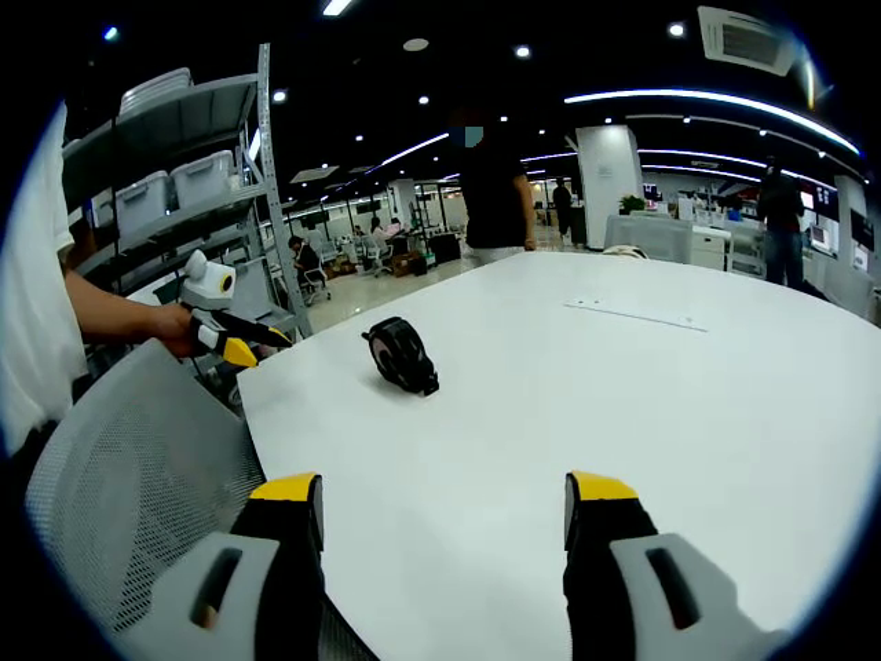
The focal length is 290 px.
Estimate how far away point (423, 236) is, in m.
4.774
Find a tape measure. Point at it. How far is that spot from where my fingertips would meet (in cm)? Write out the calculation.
Where the fingertips would meet: at (453, 475), depth: about 12.5 cm
Tape measure: at (398, 355), depth: about 34.9 cm
Forward = object depth - fingertip depth = 34.9 - 12.5 = 22.4 cm
Right of the fingertips: about -6.0 cm
Down from the fingertips: about -4.4 cm
Straight-line distance = sqrt(forward^2 + right^2 + down^2) = sqrt(22.4^2 + (-6.0)^2 + (-4.4)^2) = 23.6 cm
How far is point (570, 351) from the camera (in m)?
0.391
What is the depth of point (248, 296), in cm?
102.4
